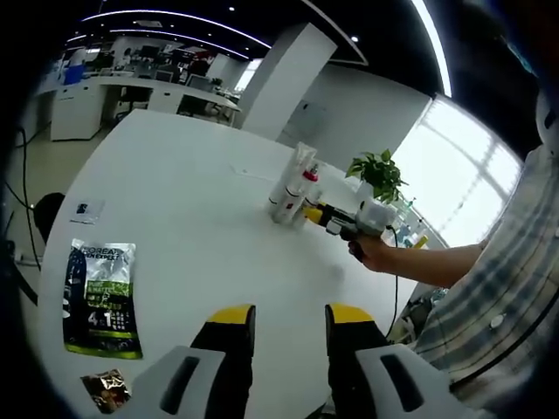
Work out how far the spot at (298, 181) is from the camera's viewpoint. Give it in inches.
15.5in
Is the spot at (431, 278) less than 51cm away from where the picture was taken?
Yes
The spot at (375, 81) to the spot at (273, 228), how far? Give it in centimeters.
337.0cm
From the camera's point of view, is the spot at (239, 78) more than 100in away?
Yes
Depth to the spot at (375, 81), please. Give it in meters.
2.218m
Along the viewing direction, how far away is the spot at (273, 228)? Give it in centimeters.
41.0cm
